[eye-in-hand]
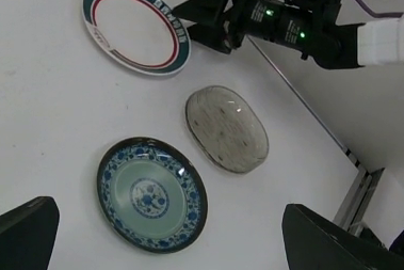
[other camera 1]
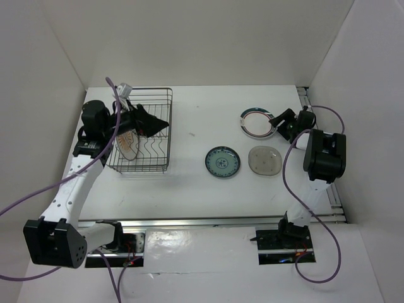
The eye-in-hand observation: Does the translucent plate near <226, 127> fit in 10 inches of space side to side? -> yes
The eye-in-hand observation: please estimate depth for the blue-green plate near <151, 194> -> 20.5 inches
